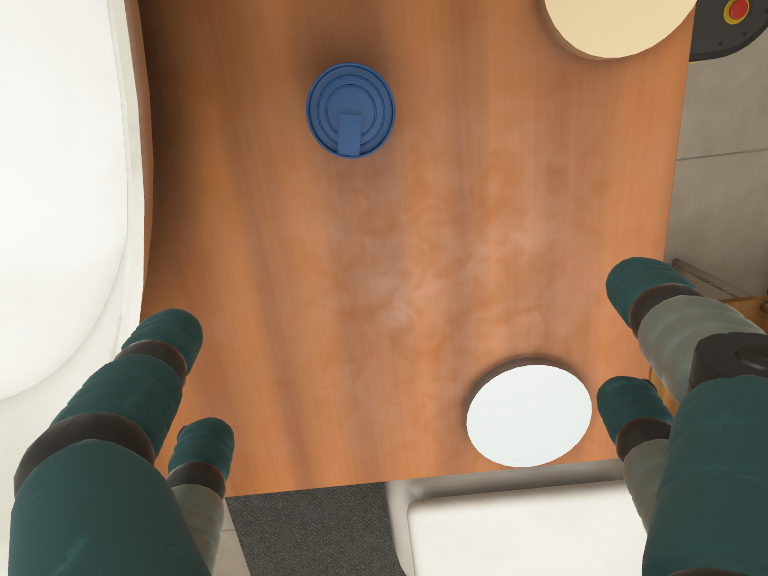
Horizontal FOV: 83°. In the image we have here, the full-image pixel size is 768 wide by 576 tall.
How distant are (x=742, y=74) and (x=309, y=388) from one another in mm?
1356

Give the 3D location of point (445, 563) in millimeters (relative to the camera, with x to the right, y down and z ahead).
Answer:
(136, 609, 958)

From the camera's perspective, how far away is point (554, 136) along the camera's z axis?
347 millimetres

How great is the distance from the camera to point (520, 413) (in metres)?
0.429

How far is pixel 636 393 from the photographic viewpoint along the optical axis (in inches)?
4.70

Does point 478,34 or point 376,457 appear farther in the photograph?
point 376,457

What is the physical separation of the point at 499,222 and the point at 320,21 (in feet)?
0.683

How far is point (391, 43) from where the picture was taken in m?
0.321

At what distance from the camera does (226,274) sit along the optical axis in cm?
38.6

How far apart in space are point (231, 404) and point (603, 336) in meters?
0.371

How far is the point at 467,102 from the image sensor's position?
13.26 inches

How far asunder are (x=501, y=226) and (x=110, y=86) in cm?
31.7

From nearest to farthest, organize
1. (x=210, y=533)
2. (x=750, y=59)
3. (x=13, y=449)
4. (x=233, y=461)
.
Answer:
(x=210, y=533) < (x=13, y=449) < (x=233, y=461) < (x=750, y=59)

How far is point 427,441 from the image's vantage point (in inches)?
18.02

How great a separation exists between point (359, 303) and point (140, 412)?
1.052 feet

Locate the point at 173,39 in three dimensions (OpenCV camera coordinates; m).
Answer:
(-0.155, -0.183, 0.319)

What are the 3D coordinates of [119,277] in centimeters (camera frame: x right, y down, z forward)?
(-21.0, -0.8, 34.4)

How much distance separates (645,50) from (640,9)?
32mm

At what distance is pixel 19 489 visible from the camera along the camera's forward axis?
0.203 ft

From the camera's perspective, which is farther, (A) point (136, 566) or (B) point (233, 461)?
(B) point (233, 461)

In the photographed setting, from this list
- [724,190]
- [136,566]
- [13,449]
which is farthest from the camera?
[724,190]

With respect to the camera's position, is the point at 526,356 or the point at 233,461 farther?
the point at 233,461

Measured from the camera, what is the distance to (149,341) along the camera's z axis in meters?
0.100
